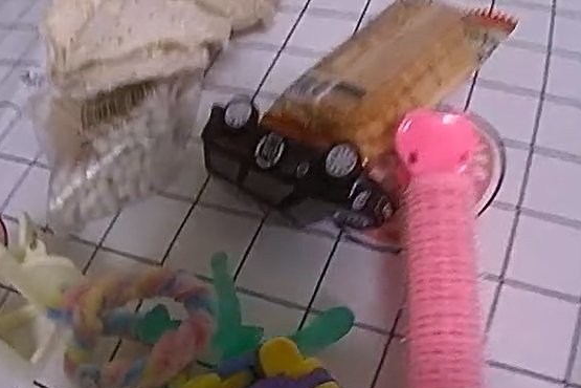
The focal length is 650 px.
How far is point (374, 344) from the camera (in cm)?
19.9
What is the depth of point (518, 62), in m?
0.245
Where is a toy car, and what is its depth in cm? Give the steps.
Position in the image: (285, 173)
Endpoints: (202, 130), (392, 214)
Span in the image = √((392 − 202)² + (214 − 130)²) = 208 px
True span ≈ 7.2 cm
Distance = focal length × true span / span in the image = 650 × 7.2 / 208 = 22.5 cm
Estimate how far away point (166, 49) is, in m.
0.218
